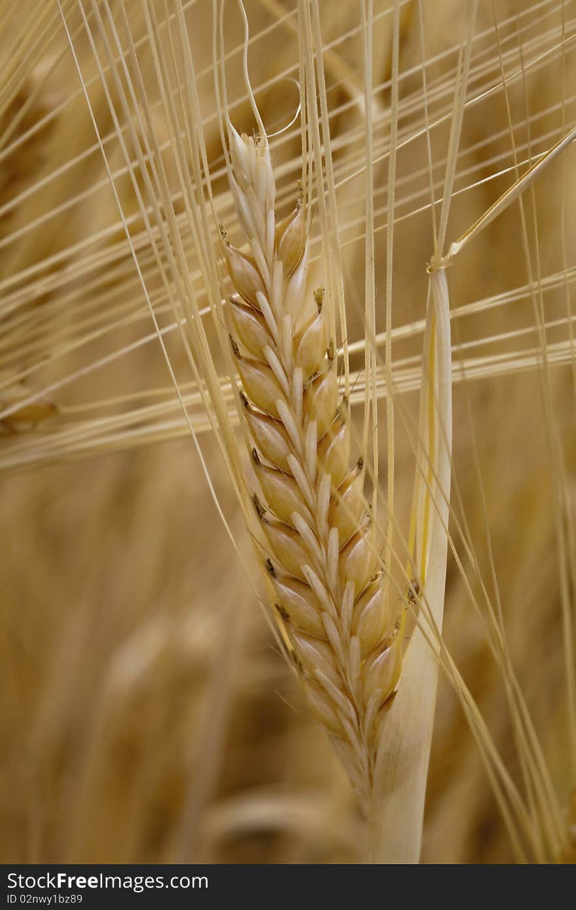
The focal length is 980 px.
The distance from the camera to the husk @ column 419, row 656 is 11.1 cm.
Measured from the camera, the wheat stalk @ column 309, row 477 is 10.8 cm away.
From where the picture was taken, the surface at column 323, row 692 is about 11.5 cm away.
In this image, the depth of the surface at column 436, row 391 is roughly 10.8 cm.
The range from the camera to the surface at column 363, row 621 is 11.1 cm.
